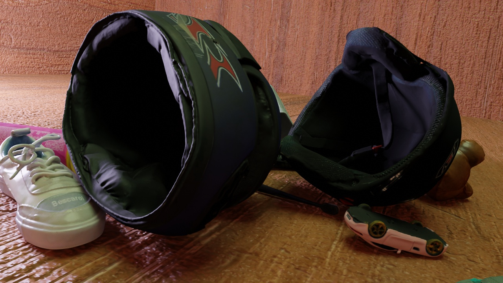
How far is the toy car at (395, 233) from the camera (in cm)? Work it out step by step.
Endpoints: (343, 216), (444, 251)
Real size: about 12.7 cm
Apparent size = sqrt((444 - 343)^2 + (251 - 216)^2) = 107 px
Focal length: about 360 px
Distance = focal length * real size / apparent size = 360 * 12.7 / 107 = 42.7 cm
